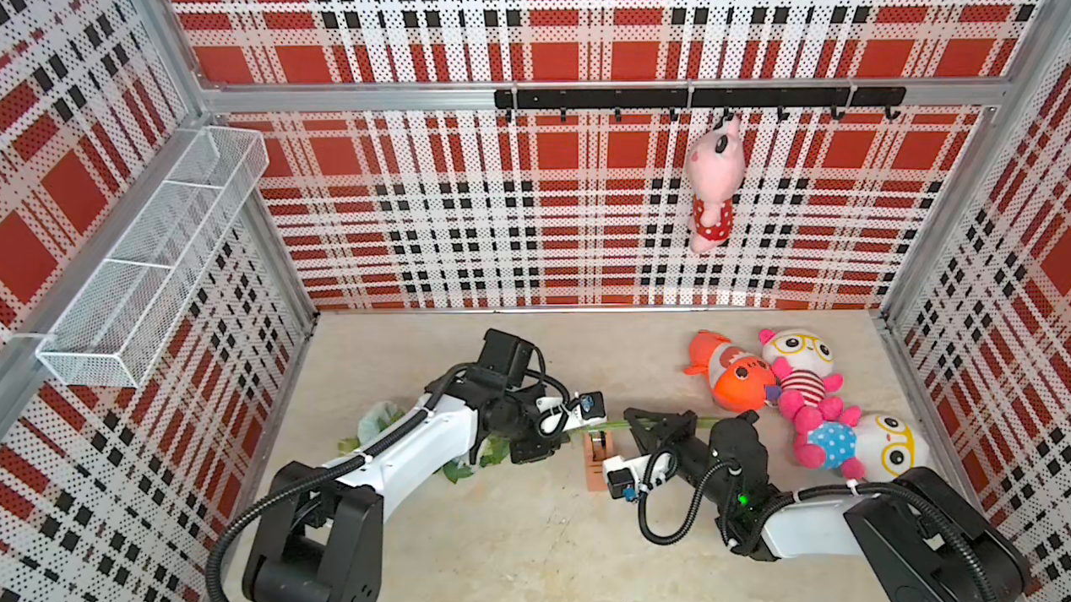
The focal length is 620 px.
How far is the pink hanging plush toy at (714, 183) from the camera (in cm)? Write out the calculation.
Physical size ~ 18.0 cm
Edges: (714, 124), (714, 242)
Apparent size = 242 - 124 = 118 px
Depth = focal length * physical size / apparent size = 620 * 18.0 / 118 = 94.6 cm
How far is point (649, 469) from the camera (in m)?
0.789
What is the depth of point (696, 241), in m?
1.030
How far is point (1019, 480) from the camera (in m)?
0.935
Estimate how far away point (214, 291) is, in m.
0.985
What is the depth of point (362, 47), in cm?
87.6
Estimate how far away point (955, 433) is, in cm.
109.0
